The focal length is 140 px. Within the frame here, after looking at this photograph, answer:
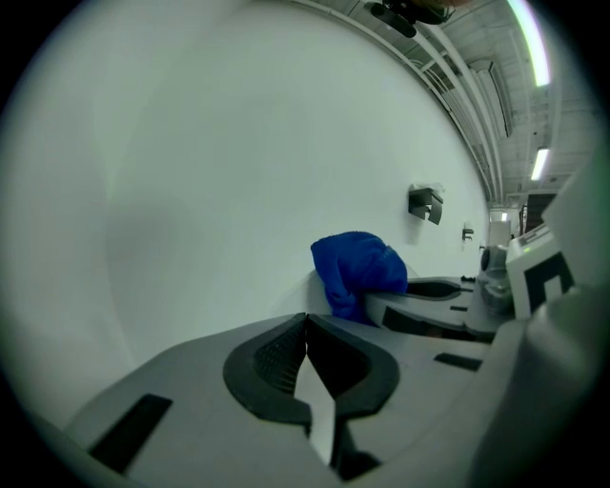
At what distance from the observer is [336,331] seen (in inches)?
3.00

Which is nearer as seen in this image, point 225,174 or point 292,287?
point 225,174

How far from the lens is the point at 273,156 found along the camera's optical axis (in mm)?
343

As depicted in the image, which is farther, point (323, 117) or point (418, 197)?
point (418, 197)

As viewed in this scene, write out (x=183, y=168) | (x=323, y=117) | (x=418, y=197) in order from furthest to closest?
(x=418, y=197) → (x=323, y=117) → (x=183, y=168)

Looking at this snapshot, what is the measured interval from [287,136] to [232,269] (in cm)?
38.9

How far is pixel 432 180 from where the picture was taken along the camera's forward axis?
636 millimetres

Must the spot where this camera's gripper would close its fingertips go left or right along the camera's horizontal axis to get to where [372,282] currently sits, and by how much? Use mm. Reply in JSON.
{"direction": "right", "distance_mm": 55}

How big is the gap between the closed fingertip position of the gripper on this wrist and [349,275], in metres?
0.044

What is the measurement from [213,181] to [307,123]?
32.4cm

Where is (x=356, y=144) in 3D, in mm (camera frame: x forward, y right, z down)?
(431, 183, -349)

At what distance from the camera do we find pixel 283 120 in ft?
1.117

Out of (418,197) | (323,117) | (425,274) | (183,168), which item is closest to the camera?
(183,168)

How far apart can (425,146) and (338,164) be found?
2.391ft

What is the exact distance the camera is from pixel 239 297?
341mm

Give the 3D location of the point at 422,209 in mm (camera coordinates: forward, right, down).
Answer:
(507, 505, -147)

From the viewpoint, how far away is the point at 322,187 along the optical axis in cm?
39.9

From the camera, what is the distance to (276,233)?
365 mm

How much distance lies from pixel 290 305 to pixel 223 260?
0.218m

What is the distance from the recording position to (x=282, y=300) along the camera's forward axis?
1.254ft

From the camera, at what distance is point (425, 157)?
60.7 cm

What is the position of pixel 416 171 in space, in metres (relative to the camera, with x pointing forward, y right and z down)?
(0.570, 0.564, -0.364)

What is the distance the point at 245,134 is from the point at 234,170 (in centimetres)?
10.7

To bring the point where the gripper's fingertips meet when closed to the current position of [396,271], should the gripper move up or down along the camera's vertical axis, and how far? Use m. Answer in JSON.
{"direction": "up", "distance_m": 0.028}

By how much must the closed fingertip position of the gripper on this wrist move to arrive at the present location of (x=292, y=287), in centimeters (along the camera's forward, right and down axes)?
(28.0, -4.3, 7.0)

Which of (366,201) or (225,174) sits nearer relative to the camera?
(225,174)
